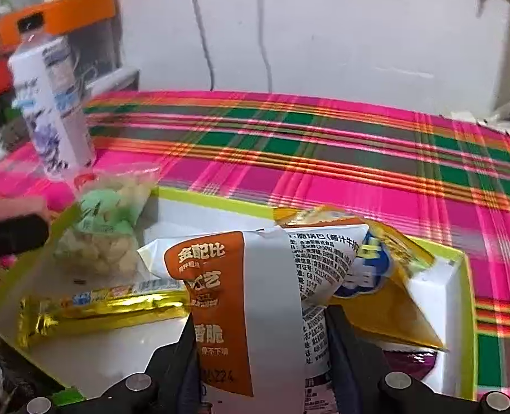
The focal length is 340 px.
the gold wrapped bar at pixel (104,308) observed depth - 17.9cm
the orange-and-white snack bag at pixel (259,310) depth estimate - 8.9cm
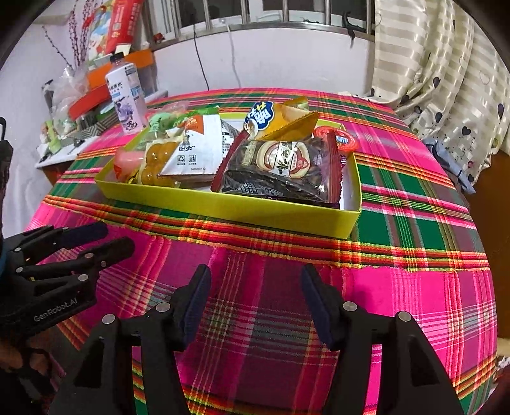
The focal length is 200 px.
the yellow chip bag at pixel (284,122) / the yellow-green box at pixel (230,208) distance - 9.3cm
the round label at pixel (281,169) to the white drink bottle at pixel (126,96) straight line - 34.7cm
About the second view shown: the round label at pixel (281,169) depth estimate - 13.9cm
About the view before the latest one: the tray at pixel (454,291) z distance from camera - 18.1cm
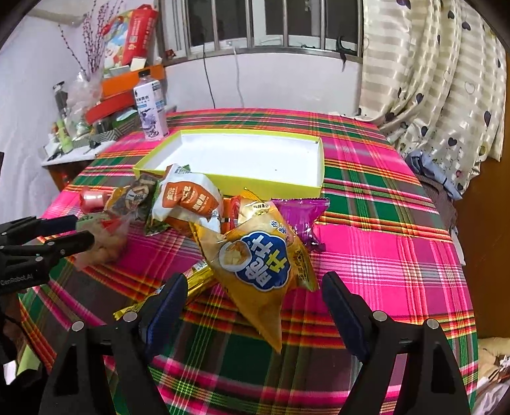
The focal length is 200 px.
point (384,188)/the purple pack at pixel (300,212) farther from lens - point (384,188)
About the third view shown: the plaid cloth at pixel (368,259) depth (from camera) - 18.4cm
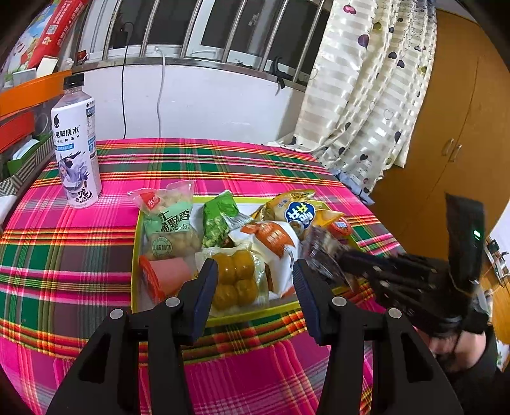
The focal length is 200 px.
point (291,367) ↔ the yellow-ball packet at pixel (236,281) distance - 10.3cm
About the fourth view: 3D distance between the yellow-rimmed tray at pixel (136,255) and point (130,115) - 59.5cm
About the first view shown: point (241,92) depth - 50.6cm
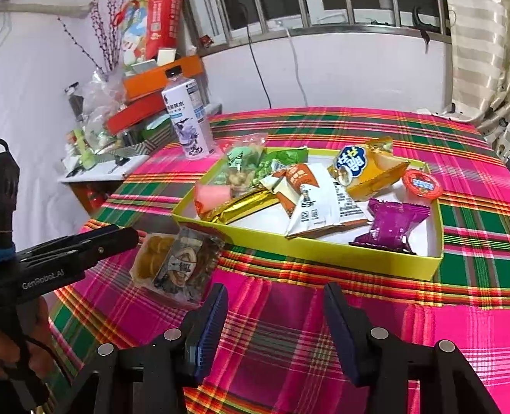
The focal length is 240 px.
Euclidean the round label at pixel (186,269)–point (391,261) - 18.0cm
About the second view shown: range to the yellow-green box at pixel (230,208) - 14.9cm
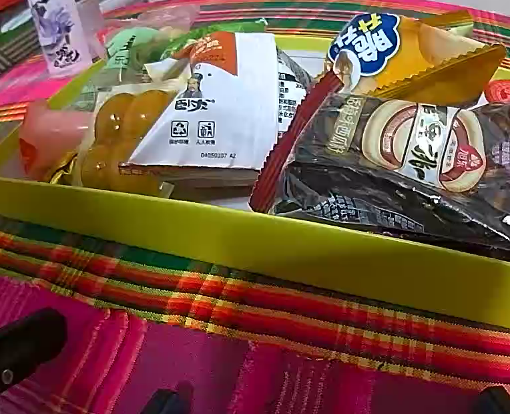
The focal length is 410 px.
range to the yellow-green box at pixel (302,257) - 13.0cm
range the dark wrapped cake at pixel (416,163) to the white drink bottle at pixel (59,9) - 34.5cm
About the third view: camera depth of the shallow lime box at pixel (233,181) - 24.4cm
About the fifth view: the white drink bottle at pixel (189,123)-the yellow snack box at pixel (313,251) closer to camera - the yellow snack box
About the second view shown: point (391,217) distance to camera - 15.6cm
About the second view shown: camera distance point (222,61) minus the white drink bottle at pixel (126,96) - 29.3cm
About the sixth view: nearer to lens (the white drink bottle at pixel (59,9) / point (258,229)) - point (258,229)
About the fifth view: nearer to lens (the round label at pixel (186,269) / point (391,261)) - point (391,261)
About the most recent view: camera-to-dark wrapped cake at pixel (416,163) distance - 11.9cm
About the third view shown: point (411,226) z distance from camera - 21.2cm
